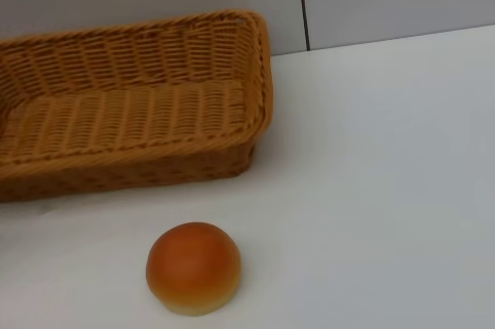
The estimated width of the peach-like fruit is 6.6 cm.
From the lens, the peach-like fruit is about 42.2 cm away.
